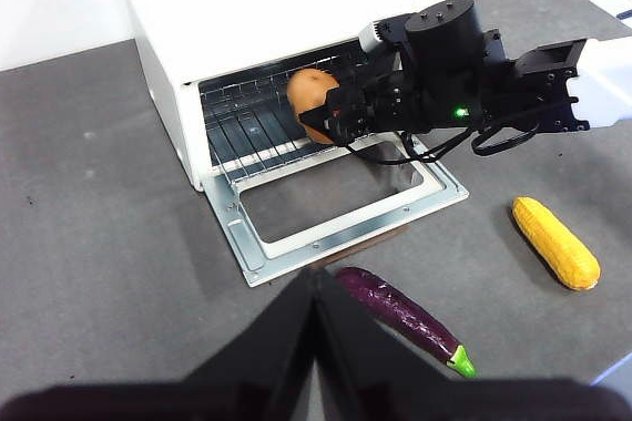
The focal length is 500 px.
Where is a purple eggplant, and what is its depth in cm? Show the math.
Location: (385, 300)
Edges: (339, 270), (471, 362)
Apparent span = √((471 − 339)² + (362 − 270)²) = 161 px
Real span ≈ 16.3 cm
Depth = focal length × real span ÷ apparent span = 500 × 16.3 ÷ 161 = 50.6 cm
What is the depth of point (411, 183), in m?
0.661
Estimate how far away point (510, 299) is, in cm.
57.8
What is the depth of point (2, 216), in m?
0.613
